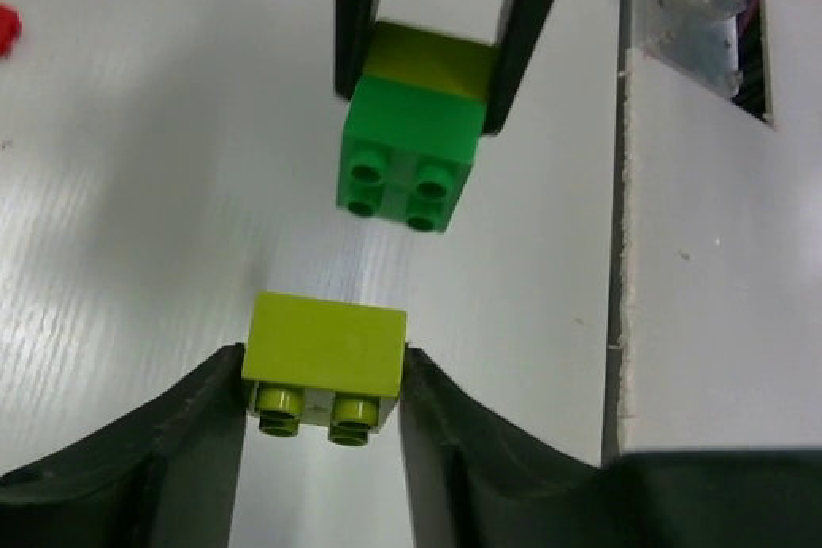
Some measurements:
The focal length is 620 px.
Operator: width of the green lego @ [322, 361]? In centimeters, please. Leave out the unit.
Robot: 3
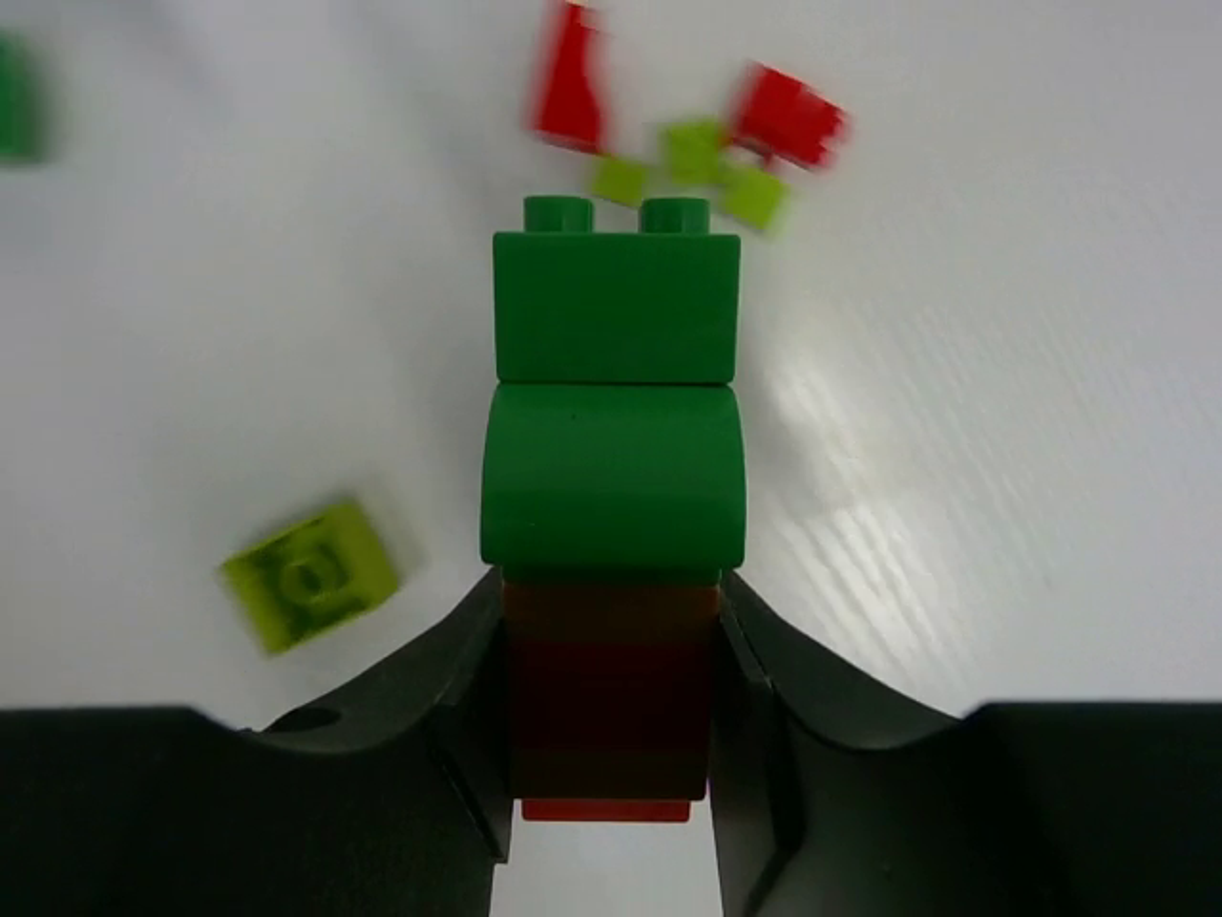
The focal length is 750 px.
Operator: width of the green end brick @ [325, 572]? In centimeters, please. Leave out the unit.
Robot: 3
